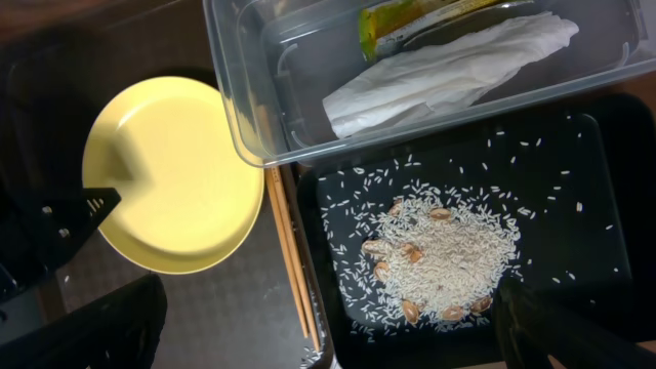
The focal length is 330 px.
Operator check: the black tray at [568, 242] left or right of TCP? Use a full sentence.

To bring the tool in line with the black tray at [568, 242], nudge it right.

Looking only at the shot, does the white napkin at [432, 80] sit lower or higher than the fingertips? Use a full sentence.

In the shot, the white napkin at [432, 80] appears higher than the fingertips.

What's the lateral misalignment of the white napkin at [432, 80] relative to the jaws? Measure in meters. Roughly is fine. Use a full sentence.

The side offset from the fingertips to the white napkin at [432, 80] works out to 0.08 m right.

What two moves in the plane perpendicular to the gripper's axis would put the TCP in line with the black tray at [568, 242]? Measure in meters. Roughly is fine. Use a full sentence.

The in-plane displacement from the gripper axis to the black tray at [568, 242] amounts to 0.21 m right and 0.09 m down.

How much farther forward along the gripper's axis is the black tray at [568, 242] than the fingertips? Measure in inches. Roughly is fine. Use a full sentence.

The remaining forward travel before the fingers are even with the black tray at [568, 242] is 7 in.

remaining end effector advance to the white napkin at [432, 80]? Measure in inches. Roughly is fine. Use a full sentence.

Looking down the gripper's axis, the fingertips are behind the white napkin at [432, 80] by 8 in.

